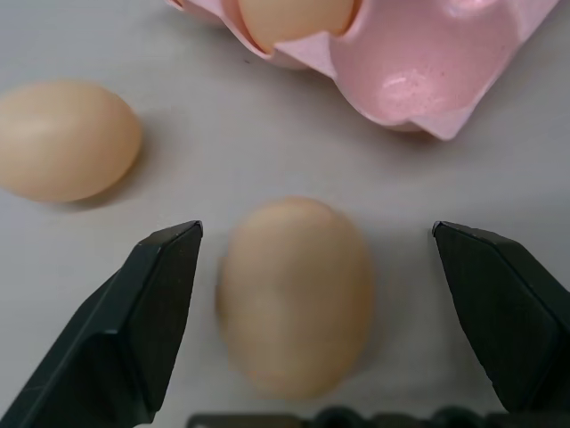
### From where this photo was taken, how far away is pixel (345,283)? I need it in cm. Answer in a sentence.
Pixel (345,283) has a depth from the camera of 7.6 cm.

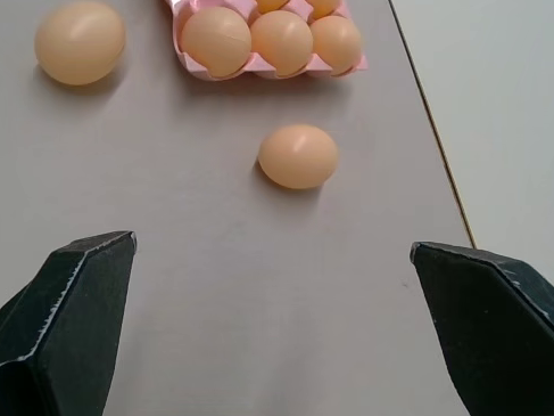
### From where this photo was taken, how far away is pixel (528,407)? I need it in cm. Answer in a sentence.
Pixel (528,407) has a depth from the camera of 6.8 cm.

